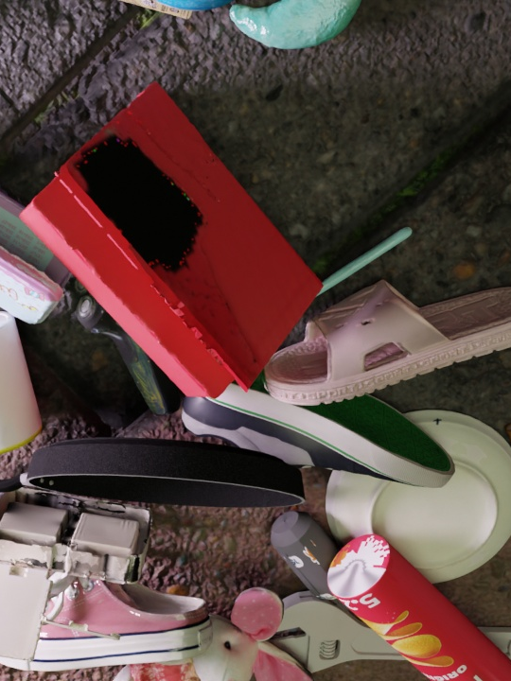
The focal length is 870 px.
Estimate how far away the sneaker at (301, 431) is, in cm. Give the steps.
Opposite edges: (182, 403), (451, 458)
True span across the line of sight ≈ 24.0 cm
Span in pixels = √((451 - 182)² + (458 - 403)²) = 275 px
Distance from the camera = focal length · true span / span in pixels = 870 · 24.0 / 275 = 75.9 cm
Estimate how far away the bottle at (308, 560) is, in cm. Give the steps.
Opposite edges: (272, 524), (333, 597)
True span across the line of sight ≈ 9.0 cm
Span in pixels = √((333 - 272)² + (597 - 524)²) = 95 px
Distance from the camera = focal length · true span / span in pixels = 870 · 9.0 / 95 = 82.4 cm
